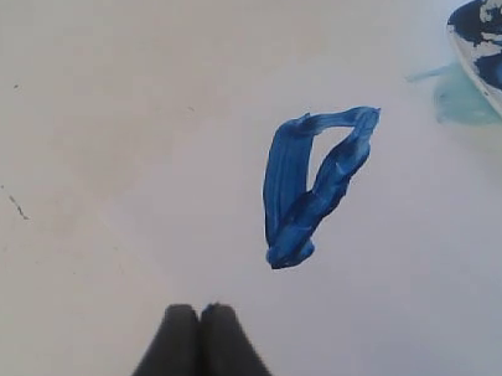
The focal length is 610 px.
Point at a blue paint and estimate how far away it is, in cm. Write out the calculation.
Position in the image: (295, 209)
Opposite edges: (265, 172), (345, 194)
Size in the image = sqrt((345 - 265)**2 + (194 - 172)**2) = 83 px
Physical size ~ 5.5 cm
Distance = focal length * physical size / size in the image = 610 * 5.5 / 83 = 40.4 cm
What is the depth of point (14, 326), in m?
0.38
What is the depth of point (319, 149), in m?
0.41
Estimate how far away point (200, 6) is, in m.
0.55
